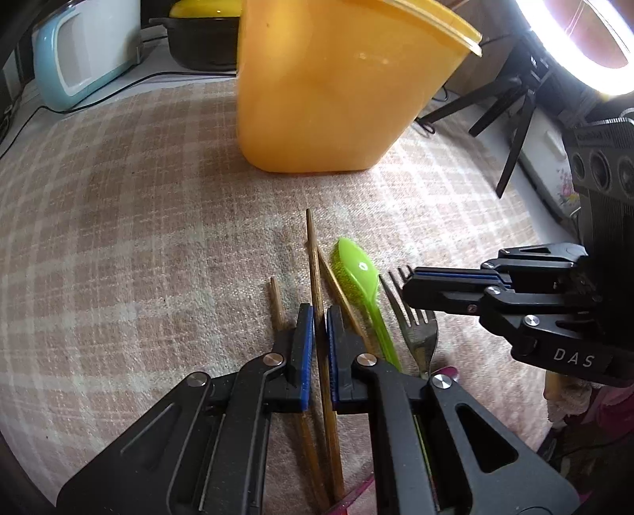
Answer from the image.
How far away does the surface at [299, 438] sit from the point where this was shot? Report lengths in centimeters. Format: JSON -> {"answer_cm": 10.1}
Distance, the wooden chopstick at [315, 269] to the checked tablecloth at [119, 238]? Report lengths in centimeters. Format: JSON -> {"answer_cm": 12.4}
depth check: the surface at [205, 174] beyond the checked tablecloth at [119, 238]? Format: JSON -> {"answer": true}
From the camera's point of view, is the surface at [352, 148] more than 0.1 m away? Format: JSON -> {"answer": true}
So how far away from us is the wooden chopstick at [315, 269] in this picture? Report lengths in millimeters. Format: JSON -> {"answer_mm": 136}
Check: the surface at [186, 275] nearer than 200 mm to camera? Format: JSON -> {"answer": true}
